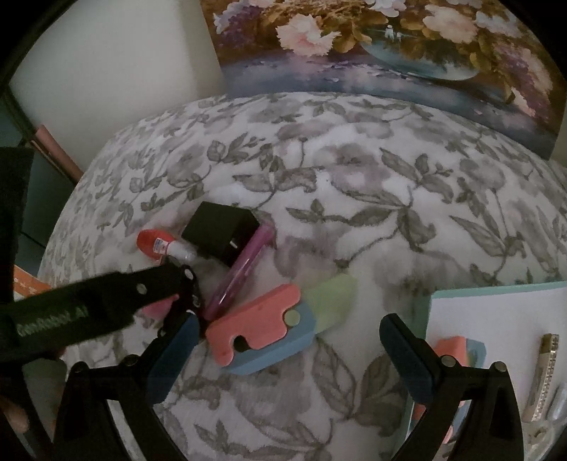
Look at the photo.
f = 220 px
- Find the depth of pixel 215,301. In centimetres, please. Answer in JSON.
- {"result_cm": 14.2}
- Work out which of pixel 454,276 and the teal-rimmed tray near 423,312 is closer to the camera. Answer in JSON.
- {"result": "teal-rimmed tray near 423,312"}
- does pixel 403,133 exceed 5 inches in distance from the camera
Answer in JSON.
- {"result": true}
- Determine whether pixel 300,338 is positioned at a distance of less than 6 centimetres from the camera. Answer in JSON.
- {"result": false}
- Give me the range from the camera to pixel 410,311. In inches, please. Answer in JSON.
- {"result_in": 5.0}
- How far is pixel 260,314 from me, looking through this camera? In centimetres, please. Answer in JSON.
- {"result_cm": 12.9}
